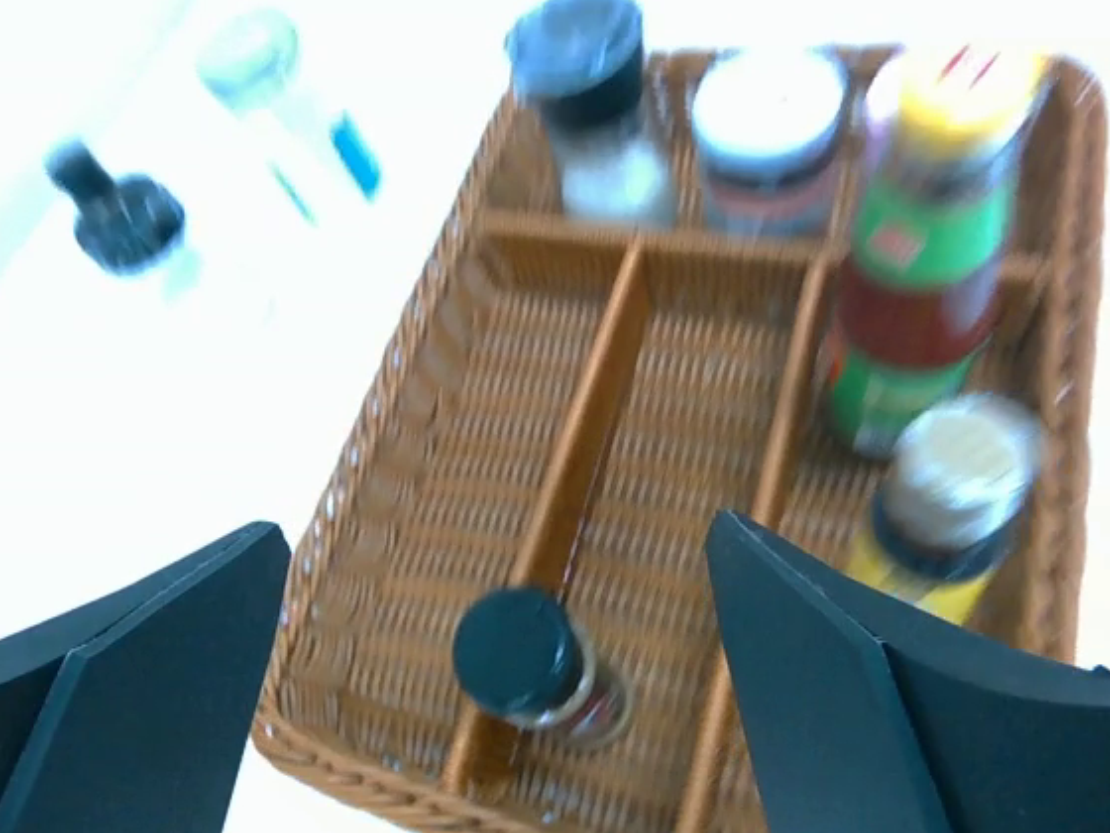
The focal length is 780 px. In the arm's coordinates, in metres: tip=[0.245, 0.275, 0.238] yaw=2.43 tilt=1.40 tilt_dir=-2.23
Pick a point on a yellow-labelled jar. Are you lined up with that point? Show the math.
Yellow-labelled jar: at (934, 540)
Going straight down, the gripper lands at: (663, 719)
Error right in the image ≈ 0.093 m
Error up in the image ≈ 0.018 m
Image right, in the arm's axes = (cos(yaw), sin(yaw)) = (cos(2.43), sin(2.43)) = (-0.757, 0.653)
Image up, in the arm's axes = (-sin(yaw), cos(yaw)) = (-0.653, -0.757)
Move = error right × image right + error up × image up = 0.093 × (-0.757, 0.653) + 0.018 × (-0.653, -0.757) = (-0.082, 0.047) m
Target = tip + move = (0.245, 0.275) + (-0.082, 0.047) = (0.163, 0.322) m
Length of the move = √((-0.082)² + 0.047²) = 0.095 m
Lined up (within 0.02 m)? 0.095 ≥ 0.02, so no
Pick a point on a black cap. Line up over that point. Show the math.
Black cap: at (514, 649)
Going straight down, the gripper lands at: (663, 719)
Error right in the image ≈ -0.031 m
Error up in the image ≈ 0.007 m
Image right, in the arm's axes = (cos(yaw), sin(yaw)) = (cos(2.43), sin(2.43)) = (-0.757, 0.653)
Image up, in the arm's axes = (-sin(yaw), cos(yaw)) = (-0.653, -0.757)
Move = error right × image right + error up × image up = -0.031 × (-0.757, 0.653) + 0.007 × (-0.653, -0.757) = (0.019, -0.026) m
Target = tip + move = (0.245, 0.275) + (0.019, -0.026) = (0.264, 0.249) m
Length of the move = √(0.019² + (-0.026)²) = 0.032 m
Lined up before moving (within 0.02 m)? 0.032 ≥ 0.02, so no
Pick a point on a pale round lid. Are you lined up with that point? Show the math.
Pale round lid: at (766, 114)
Going straight down, the gripper lands at: (663, 719)
Error right in the image ≈ 0.082 m
Error up in the image ≈ 0.221 m
Image right, in the arm's axes = (cos(yaw), sin(yaw)) = (cos(2.43), sin(2.43)) = (-0.757, 0.653)
Image up, in the arm's axes = (-sin(yaw), cos(yaw)) = (-0.653, -0.757)
Move = error right × image right + error up × image up = 0.082 × (-0.757, 0.653) + 0.221 × (-0.653, -0.757) = (-0.206, -0.114) m
Target = tip + move = (0.245, 0.275) + (-0.206, -0.114) = (0.039, 0.161) m
Length of the move = √((-0.206)² + (-0.114)²) = 0.235 m
Lined up (within 0.02 m)? 0.235 ≥ 0.02, so no
